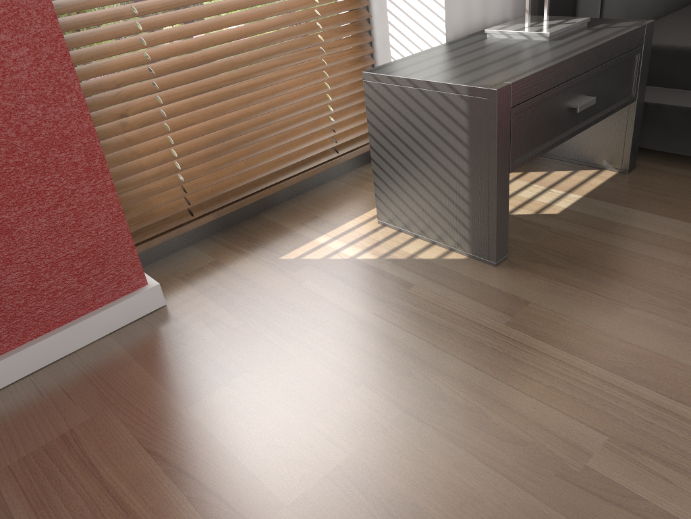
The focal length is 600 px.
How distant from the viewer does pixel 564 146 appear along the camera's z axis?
189 centimetres

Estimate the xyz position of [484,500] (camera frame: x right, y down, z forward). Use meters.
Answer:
(0.20, 0.36, 0.88)

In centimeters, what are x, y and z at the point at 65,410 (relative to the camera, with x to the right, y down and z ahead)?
(-55, 29, 117)

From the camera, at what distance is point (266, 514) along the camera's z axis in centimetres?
91

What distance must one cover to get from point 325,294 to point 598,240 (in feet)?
2.24

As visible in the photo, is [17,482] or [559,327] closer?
[17,482]

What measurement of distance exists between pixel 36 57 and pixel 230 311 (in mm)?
652

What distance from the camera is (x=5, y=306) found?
122cm

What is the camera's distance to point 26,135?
1155mm

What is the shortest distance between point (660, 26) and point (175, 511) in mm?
2065

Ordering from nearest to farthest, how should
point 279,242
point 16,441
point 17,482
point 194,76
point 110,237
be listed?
1. point 17,482
2. point 16,441
3. point 110,237
4. point 194,76
5. point 279,242

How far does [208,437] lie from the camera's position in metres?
1.06

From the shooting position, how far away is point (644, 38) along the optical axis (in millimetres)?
1580

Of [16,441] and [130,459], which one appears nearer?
[130,459]

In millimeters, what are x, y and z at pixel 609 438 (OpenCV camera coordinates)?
(420, 285, 954)

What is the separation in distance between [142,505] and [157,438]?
0.47 ft

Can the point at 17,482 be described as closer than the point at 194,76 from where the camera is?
Yes

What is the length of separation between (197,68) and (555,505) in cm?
129

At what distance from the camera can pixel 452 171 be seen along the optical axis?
1.40m

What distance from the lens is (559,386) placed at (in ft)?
3.49

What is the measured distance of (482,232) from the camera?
4.63 feet

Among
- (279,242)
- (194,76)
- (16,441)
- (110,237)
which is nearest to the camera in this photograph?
(16,441)

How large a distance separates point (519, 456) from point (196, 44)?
1214mm
